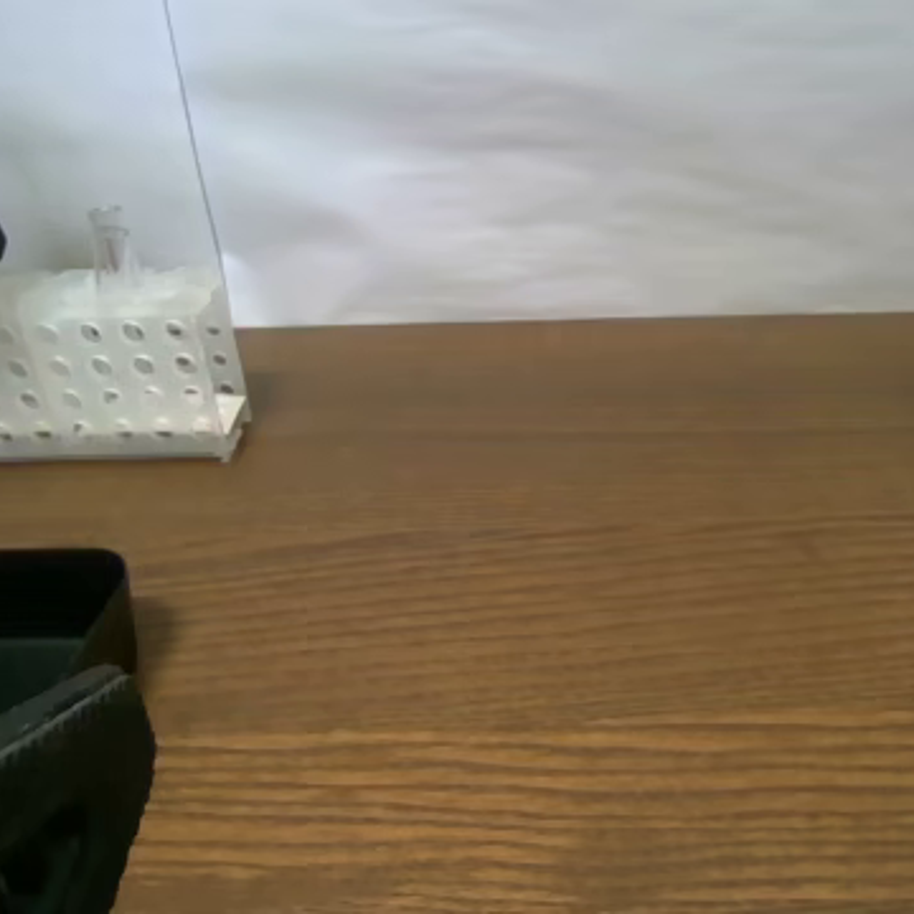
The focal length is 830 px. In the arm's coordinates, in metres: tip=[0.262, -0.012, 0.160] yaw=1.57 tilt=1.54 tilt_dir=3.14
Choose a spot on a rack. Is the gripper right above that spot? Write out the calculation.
Rack: pixel (57, 369)
Spot straight below the gripper: below the picture
Error right in the picture ≈ -0.268 m
Error up in the picture ≈ 0.335 m
Picture right, in the arm's axes = (cos(yaw), sin(yaw)) = (cos(1.57), sin(1.57)) = (0.001, 1.000)
Picture up, in the arm's axes = (-sin(yaw), cos(yaw)) = (-1.000, 0.001)
Move = error right × picture right + error up × picture up = -0.268 × (0.001, 1.000) + 0.335 × (-1.000, 0.001) = (-0.335, -0.268) m
New position = tip + move = (0.262, -0.012) + (-0.335, -0.268) = (-0.073, -0.280) m
Length of the move = √((-0.335)² + (-0.268)²) = 0.429 m
Lined up (within 0.02 m)? 0.429 ≥ 0.02, so no
